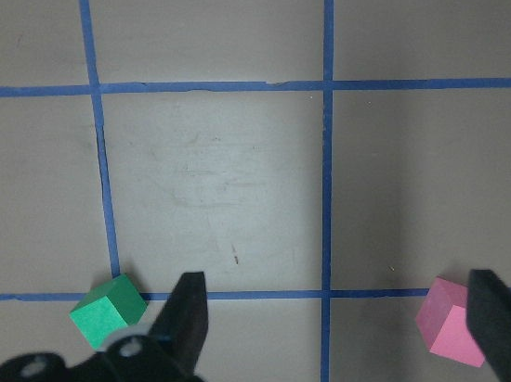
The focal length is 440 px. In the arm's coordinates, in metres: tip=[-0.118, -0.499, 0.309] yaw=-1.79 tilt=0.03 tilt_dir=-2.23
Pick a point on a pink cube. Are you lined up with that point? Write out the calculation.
Pink cube: pixel (440, 319)
Going straight down, the gripper lands at: (313, 148)
Offset right in the picture ≈ 0.129 m
Offset up in the picture ≈ -0.178 m
Picture right, in the arm's axes = (cos(yaw), sin(yaw)) = (cos(-1.79), sin(-1.79)) = (-0.217, -0.976)
Picture up, in the arm's axes = (-sin(yaw), cos(yaw)) = (0.976, -0.217)
Move = offset right × picture right + offset up × picture up = 0.129 × (-0.217, -0.976) + (-0.178) × (0.976, -0.217) = (-0.202, -0.087) m
Target = tip + move = (-0.118, -0.499) + (-0.202, -0.087) = (-0.320, -0.586) m
Length of the move = √((-0.202)² + (-0.087)²) = 0.220 m
Lined up (within 0.02 m)? 0.220 ≥ 0.02, so no
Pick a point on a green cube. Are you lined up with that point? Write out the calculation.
Green cube: pixel (114, 305)
Going straight down, the gripper lands at: (313, 148)
Offset right in the picture ≈ -0.210 m
Offset up in the picture ≈ -0.154 m
Picture right, in the arm's axes = (cos(yaw), sin(yaw)) = (cos(-1.79), sin(-1.79)) = (-0.217, -0.976)
Picture up, in the arm's axes = (-sin(yaw), cos(yaw)) = (0.976, -0.217)
Move = offset right × picture right + offset up × picture up = -0.210 × (-0.217, -0.976) + (-0.154) × (0.976, -0.217) = (-0.105, 0.238) m
Target = tip + move = (-0.118, -0.499) + (-0.105, 0.238) = (-0.223, -0.261) m
Length of the move = √((-0.105)² + 0.238²) = 0.260 m
Lined up (within 0.02 m)? 0.260 ≥ 0.02, so no
